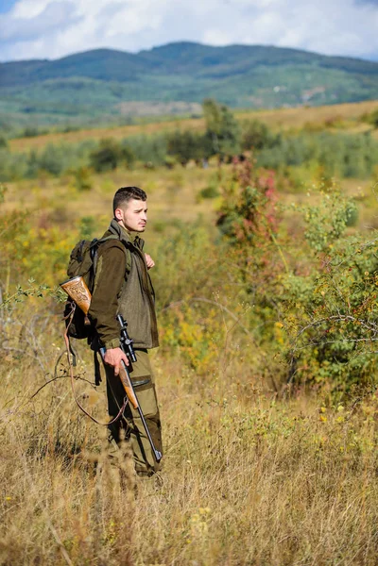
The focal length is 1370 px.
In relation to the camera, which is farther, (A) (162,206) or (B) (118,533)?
(A) (162,206)

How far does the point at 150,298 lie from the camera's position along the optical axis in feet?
24.1

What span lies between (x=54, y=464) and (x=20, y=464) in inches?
11.3

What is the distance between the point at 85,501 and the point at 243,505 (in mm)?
786

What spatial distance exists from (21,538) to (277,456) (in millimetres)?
2765

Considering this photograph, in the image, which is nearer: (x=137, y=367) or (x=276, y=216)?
(x=137, y=367)

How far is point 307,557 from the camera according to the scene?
19.8 ft

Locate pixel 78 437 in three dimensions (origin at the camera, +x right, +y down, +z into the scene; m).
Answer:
(-0.67, 0.94, 8.35)

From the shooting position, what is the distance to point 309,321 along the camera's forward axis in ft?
29.2

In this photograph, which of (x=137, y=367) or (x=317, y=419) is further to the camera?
(x=317, y=419)

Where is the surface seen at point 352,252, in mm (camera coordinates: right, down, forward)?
(1305, -246, 10958)

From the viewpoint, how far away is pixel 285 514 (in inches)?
264

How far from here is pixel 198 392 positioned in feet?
37.8

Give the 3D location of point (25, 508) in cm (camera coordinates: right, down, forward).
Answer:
(-73, 101, 609)

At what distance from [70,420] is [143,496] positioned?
2163mm

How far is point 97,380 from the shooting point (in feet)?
24.0

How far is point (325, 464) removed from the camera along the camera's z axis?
7.92 metres

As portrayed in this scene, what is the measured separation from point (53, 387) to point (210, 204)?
68876 millimetres

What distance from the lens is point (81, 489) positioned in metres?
6.79

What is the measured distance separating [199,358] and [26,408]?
6888 mm

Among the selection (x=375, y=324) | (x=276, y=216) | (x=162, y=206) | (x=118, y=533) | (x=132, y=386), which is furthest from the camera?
(x=162, y=206)

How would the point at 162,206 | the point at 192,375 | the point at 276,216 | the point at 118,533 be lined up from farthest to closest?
the point at 162,206 → the point at 276,216 → the point at 192,375 → the point at 118,533

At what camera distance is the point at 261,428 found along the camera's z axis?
8.40 meters
